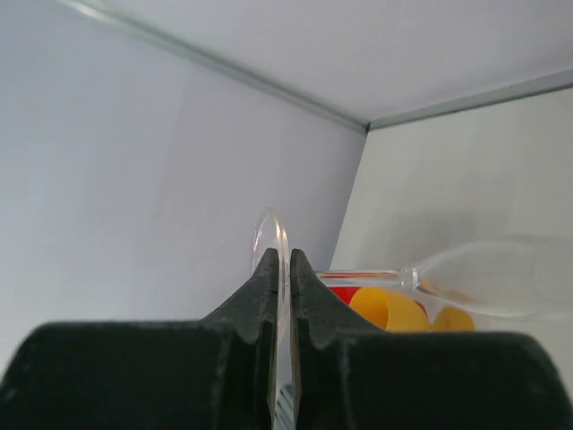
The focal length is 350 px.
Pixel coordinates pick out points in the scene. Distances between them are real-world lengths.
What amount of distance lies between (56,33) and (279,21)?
0.447 metres

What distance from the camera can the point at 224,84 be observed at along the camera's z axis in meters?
0.797

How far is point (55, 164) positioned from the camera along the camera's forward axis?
2.263ft

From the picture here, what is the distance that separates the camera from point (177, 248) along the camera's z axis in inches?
31.44

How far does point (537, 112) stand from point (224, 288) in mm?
705

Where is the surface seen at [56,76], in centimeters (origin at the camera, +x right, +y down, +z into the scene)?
(-45.4, -27.0, 67.5)

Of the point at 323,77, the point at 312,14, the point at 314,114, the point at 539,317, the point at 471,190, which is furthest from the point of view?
the point at 314,114

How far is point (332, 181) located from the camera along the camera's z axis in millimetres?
931

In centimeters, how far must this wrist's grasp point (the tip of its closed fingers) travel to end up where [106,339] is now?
11.7

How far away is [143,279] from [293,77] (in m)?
0.556

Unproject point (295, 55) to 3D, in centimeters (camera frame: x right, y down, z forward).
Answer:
(1.2, -30.3, 66.0)

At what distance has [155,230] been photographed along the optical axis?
0.777 meters

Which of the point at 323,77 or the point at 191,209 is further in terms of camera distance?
the point at 191,209

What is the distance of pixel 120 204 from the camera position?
0.743 m

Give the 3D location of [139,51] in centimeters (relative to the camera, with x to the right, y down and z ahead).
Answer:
(-31.4, -34.1, 72.4)

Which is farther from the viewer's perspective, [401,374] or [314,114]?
[314,114]

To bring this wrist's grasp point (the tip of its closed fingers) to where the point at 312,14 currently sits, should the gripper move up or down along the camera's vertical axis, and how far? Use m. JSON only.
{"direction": "up", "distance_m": 0.316}

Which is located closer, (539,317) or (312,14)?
(539,317)

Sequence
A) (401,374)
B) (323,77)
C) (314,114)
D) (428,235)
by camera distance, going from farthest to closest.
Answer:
1. (314,114)
2. (323,77)
3. (428,235)
4. (401,374)

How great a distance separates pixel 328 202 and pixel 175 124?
1.395 ft

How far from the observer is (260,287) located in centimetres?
9.9

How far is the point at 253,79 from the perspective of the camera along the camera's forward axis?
2.642 ft

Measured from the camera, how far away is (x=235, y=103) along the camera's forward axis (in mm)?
812

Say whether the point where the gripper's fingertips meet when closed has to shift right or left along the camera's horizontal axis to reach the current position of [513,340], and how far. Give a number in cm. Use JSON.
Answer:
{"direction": "right", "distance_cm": 2.4}

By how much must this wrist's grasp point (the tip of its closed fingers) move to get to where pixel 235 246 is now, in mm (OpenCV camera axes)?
(-128, 61, 700)

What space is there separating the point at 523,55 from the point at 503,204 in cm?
20.7

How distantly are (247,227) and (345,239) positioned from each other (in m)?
0.239
